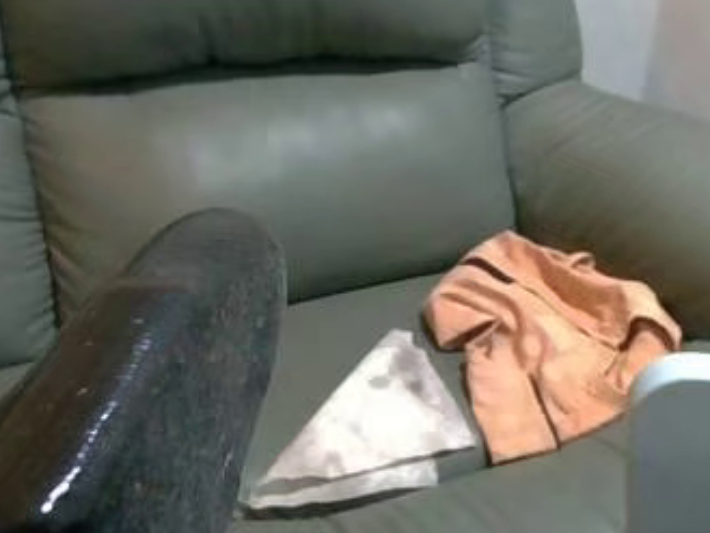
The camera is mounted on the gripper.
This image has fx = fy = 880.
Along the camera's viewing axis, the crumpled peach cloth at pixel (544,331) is 0.845 meters out.
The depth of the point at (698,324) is 0.850 meters.
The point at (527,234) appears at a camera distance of 1.055 meters.
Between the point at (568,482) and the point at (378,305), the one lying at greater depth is the point at (378,305).
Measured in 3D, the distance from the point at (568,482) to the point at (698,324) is 0.262 meters.
